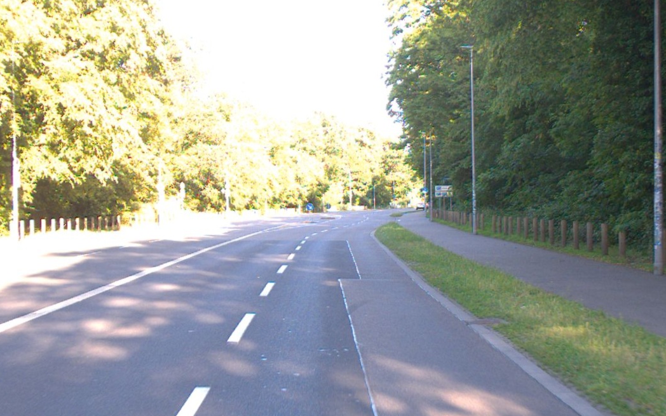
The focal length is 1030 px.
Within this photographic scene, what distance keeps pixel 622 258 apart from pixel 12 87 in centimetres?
2773

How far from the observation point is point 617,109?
80.8ft

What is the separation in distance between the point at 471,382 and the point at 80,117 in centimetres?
4072

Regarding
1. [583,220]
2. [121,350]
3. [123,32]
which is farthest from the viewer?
[123,32]

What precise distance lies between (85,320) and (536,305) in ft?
21.5

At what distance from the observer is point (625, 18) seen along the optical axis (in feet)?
80.8

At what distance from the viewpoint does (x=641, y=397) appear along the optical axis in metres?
8.27

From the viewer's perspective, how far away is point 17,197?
46078 millimetres

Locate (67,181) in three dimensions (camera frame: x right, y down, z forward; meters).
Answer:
(-13.35, -1.28, 51.66)

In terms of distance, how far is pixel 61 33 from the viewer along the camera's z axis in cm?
4941

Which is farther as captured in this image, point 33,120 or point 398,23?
point 398,23

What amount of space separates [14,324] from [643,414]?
8.54m

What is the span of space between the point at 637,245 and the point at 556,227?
496cm

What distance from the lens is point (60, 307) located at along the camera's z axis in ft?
51.0

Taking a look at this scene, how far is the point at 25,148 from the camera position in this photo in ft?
170

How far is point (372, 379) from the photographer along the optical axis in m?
9.37

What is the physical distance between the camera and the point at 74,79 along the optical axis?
161 feet

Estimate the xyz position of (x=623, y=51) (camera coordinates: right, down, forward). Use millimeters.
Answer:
(7105, -3640, 25046)

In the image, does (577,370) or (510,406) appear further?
(577,370)

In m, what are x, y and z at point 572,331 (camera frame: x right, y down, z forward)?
(2.87, 1.42, 12.30)

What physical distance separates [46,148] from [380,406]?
149 feet

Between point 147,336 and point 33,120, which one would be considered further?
point 33,120

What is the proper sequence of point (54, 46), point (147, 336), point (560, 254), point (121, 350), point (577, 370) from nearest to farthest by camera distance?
point (577, 370)
point (121, 350)
point (147, 336)
point (560, 254)
point (54, 46)
